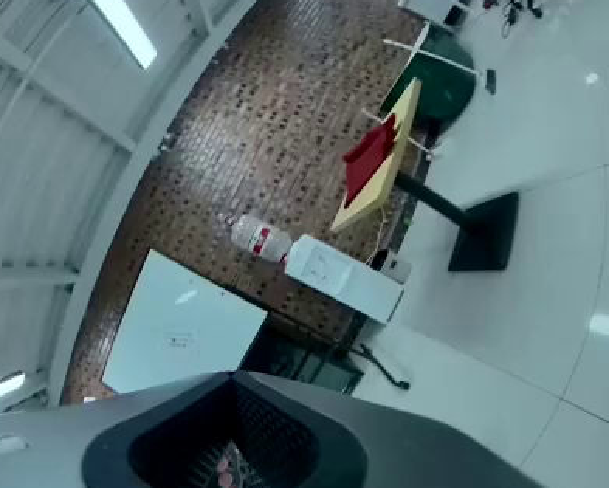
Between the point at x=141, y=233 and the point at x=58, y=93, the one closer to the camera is the point at x=58, y=93.
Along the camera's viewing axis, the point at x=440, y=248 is 1.6 m out.
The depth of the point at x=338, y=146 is 2.2 m.
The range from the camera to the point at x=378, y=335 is 1.8 m.
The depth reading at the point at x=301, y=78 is 2.2 m.
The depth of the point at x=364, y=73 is 2.3 m.
